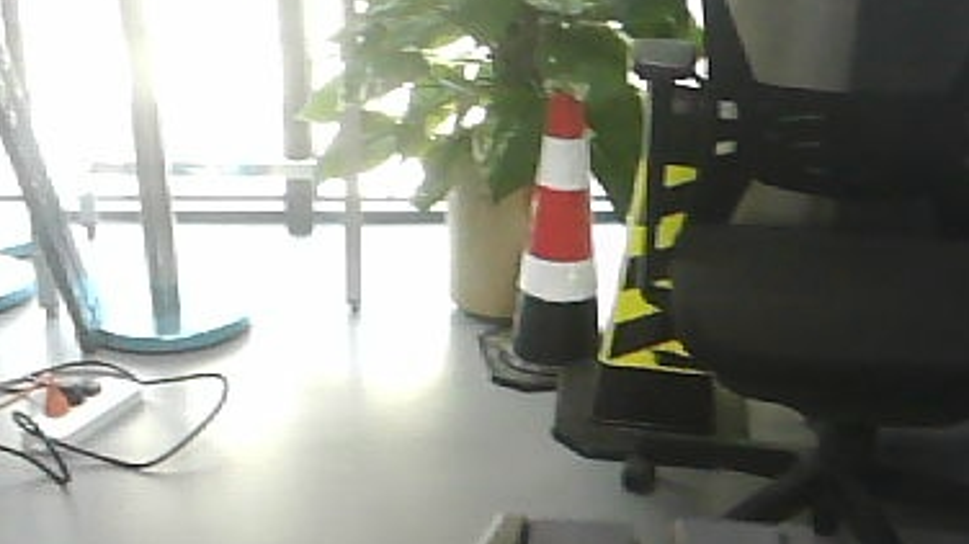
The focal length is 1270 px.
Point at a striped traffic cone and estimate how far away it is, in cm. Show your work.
Position in the image: (555, 328)
Edge pixels: (529, 388), (589, 158)
Span in pixels = sqrt((589 - 529)^2 + (388 - 158)^2) = 238 px
Real span: about 41.4 cm
Distance from the camera = focal length * real span / span in pixels = 1270 * 41.4 / 238 = 220.9 cm
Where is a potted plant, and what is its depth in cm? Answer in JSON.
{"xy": [503, 3], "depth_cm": 213.8}
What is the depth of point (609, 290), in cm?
238.7
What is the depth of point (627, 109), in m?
2.148
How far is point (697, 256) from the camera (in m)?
1.581
